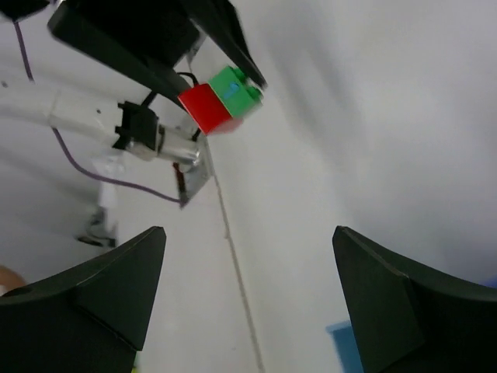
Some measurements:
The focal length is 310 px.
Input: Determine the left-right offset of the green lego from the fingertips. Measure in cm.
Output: left by 0.7cm
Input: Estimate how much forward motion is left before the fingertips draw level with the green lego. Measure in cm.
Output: 11.0cm
